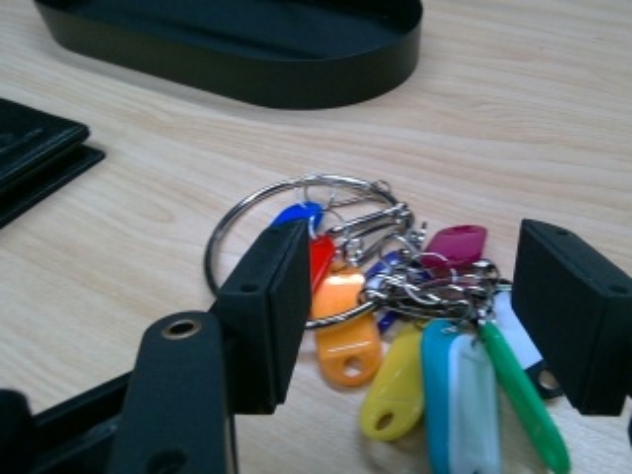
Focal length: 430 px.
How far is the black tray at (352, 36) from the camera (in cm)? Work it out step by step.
Physical size: about 22.6 cm
Edge pixels: (83, 54), (417, 54)
Size in pixels = 417 - 83 = 334 px
Depth = focal length * physical size / size in pixels = 430 * 22.6 / 334 = 29.1 cm
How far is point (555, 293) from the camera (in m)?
0.087
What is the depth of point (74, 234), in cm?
18.4
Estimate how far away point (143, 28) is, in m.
0.327
